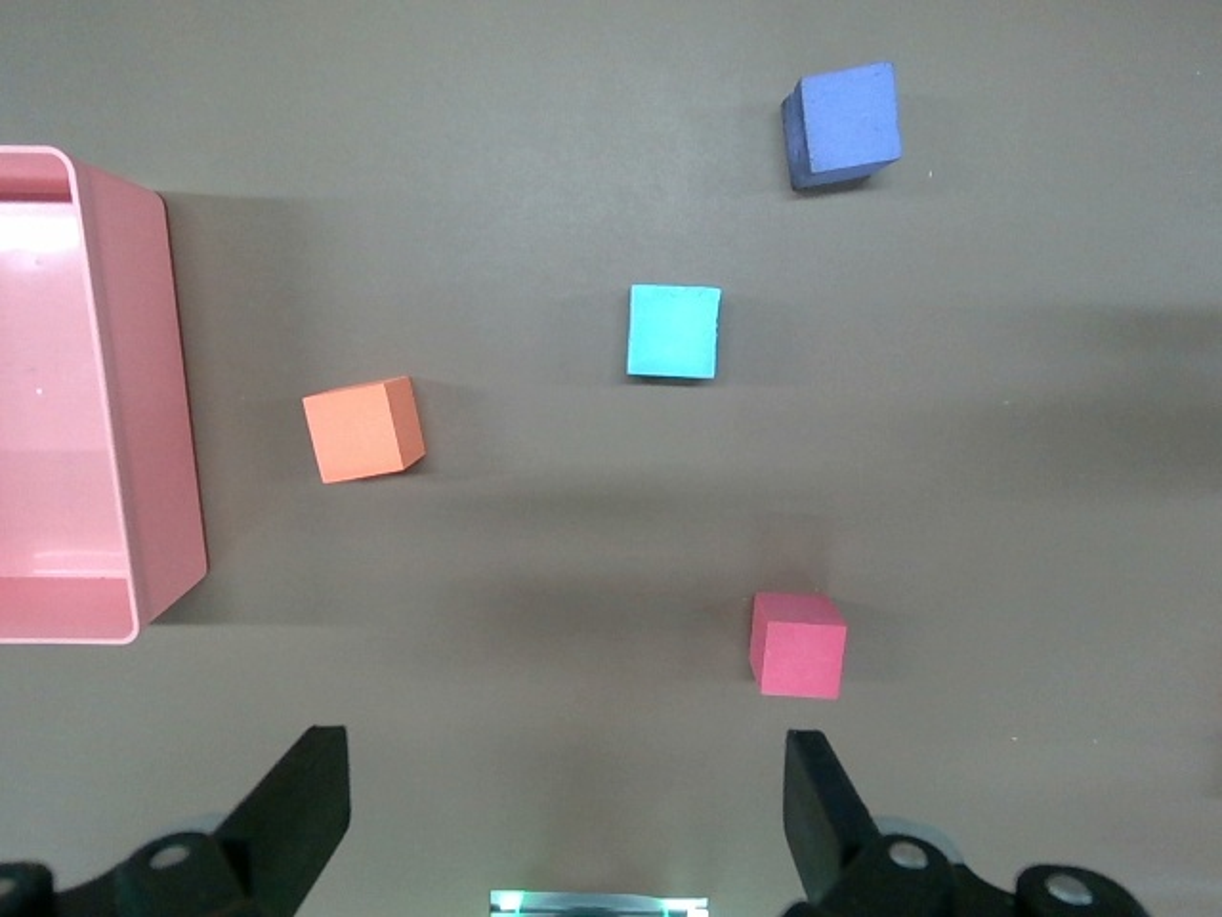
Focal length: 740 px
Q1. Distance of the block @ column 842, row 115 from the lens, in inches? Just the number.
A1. 18.3

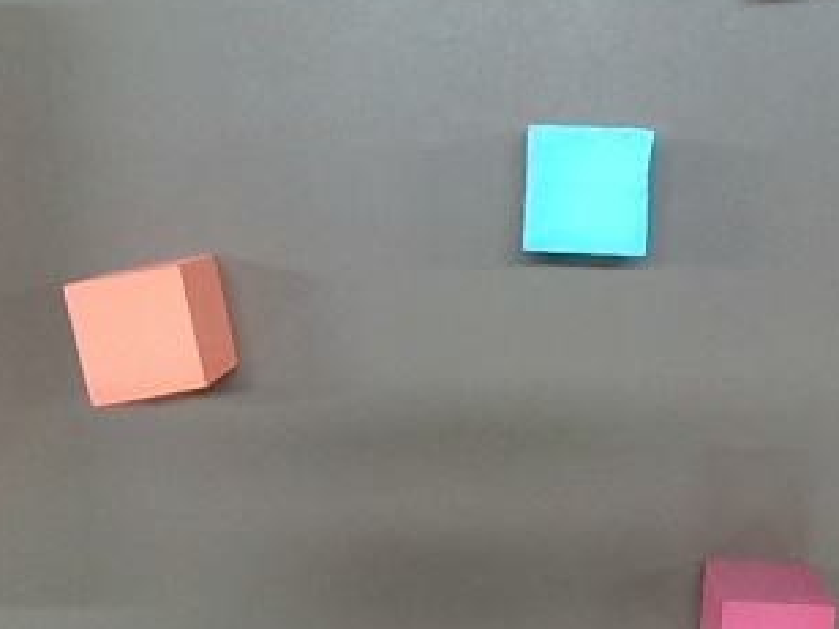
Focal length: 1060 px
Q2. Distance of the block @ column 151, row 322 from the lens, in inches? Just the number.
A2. 20.1

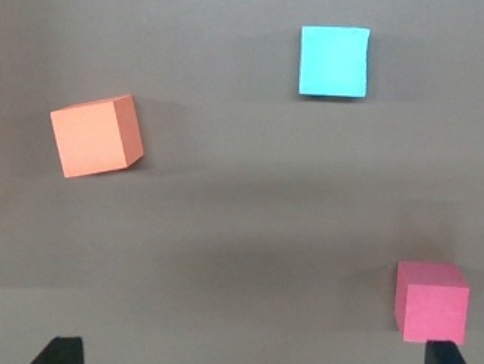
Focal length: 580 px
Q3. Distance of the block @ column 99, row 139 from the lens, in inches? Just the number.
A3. 20.3

